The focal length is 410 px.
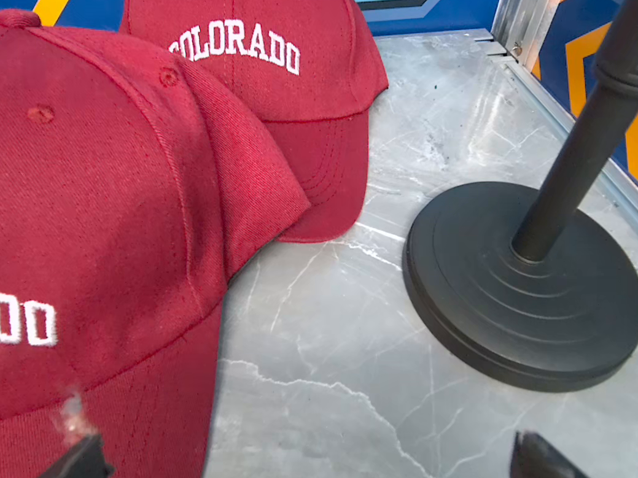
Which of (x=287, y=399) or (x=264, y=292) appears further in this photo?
(x=264, y=292)

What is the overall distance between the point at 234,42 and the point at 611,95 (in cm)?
18.4

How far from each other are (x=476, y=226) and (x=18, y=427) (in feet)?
0.710

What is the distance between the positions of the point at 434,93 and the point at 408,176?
0.102m

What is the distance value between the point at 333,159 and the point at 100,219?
15.2 centimetres

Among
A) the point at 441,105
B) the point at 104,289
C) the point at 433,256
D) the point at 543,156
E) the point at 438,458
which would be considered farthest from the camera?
the point at 441,105

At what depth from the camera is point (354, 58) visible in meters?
0.289

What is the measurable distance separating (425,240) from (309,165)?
80mm

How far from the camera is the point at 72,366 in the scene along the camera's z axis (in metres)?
0.146

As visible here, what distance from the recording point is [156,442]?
153mm

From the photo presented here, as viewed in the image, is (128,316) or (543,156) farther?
(543,156)

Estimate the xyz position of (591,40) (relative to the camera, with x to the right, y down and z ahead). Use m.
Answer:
(0.248, -0.170, 0.377)

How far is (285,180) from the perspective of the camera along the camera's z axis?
197 millimetres

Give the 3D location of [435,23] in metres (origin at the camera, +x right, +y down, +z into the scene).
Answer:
(0.126, -0.219, 0.443)

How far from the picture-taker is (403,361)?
0.197m

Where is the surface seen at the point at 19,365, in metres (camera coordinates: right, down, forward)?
(-0.101, 0.040, 0.138)

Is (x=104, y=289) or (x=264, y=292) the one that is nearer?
(x=104, y=289)

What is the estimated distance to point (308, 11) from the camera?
0.251 metres

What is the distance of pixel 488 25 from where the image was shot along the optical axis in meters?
0.456

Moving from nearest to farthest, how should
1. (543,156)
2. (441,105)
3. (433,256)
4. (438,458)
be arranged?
(438,458) < (433,256) < (543,156) < (441,105)

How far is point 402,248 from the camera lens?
9.39 inches

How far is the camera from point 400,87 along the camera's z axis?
343 mm

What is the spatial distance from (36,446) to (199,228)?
0.088 metres
